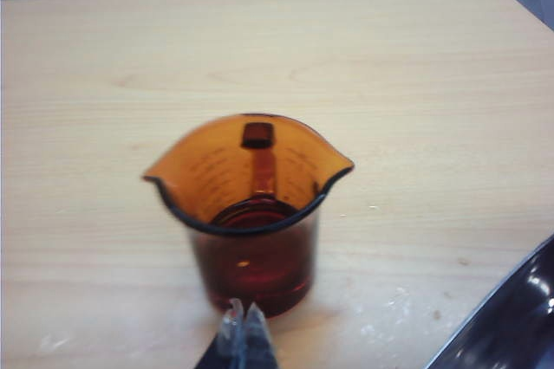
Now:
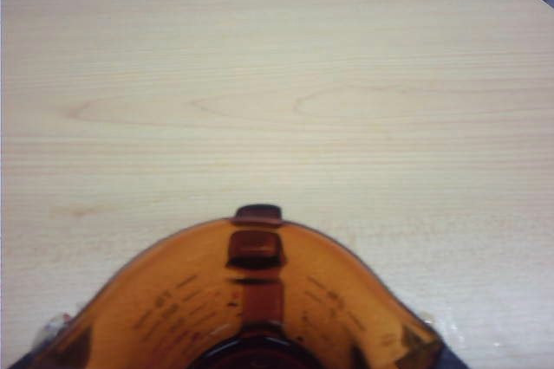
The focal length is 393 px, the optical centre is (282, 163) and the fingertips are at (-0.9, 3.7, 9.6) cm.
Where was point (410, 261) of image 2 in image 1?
[367, 171]
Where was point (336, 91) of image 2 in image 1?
[324, 64]
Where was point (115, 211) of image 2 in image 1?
[159, 146]
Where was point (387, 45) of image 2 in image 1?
[369, 29]
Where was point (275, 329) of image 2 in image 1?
[271, 196]
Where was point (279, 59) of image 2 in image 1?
[279, 41]
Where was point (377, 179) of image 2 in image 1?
[350, 123]
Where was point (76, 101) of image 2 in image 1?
[122, 75]
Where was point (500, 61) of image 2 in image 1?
[458, 39]
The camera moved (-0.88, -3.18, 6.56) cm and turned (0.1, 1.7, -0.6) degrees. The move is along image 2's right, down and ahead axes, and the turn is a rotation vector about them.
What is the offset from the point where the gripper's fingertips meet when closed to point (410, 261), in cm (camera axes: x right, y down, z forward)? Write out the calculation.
Same point in image 1: (367, 171)
Lens distortion: small
Without the rotation = (367, 171) rotated by (-0.1, -1.7, 0.6) degrees = (355, 172)
Parallax in y = 172 - 261 = -89 px
Pixels from centre = 172 - 163 = 9 px
Depth = (focal length * move down - pixels from centre * move ahead) / parallax = (393 * (-3.18) - 9 * 6.56) / (-89) = (-1249.74 - 59.04) / (-89) = -1308.78 / (-89) = 14.7 cm
Right of the camera = (x - centre x) * depth / focal length = (410 - 282) * 14.7 / 393 = 4.8 cm
Down from the camera = (y - centre y) * depth / focal length = (261 - 163) * 14.7 / 393 = 3.7 cm
Offset = (right, down, depth) - fingertips = (4.8, 3.7, 14.7) - (-0.9, 3.7, 9.6) = (5.7, 0.0, 5.1) cm
Between the fingers? no
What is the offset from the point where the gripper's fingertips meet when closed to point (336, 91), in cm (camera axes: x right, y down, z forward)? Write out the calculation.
Same point in image 1: (324, 64)
Lens distortion: small
Without the rotation = (324, 64) rotated by (-0.1, -1.7, 0.6) degrees = (313, 65)
Parallax in y = 65 - 91 = -26 px
Pixels from centre = 65 - 163 = -98 px
Depth = (focal length * move down - pixels from centre * move ahead) / parallax = (393 * (-3.18) - (-98) * 6.56) / (-26) = (-1249.74 - (-642.88)) / (-26) = -606.86 / (-26) = 23.3 cm
Right of the camera = (x - centre x) * depth / focal length = (336 - 282) * 23.3 / 393 = 3.2 cm
Down from the camera = (y - centre y) * depth / focal length = (91 - 163) * 23.3 / 393 = -4.3 cm
Offset = (right, down, depth) - fingertips = (3.2, -4.3, 23.3) - (-0.9, 3.7, 9.6) = (4.1, -8.0, 13.7) cm
Between the fingers? no
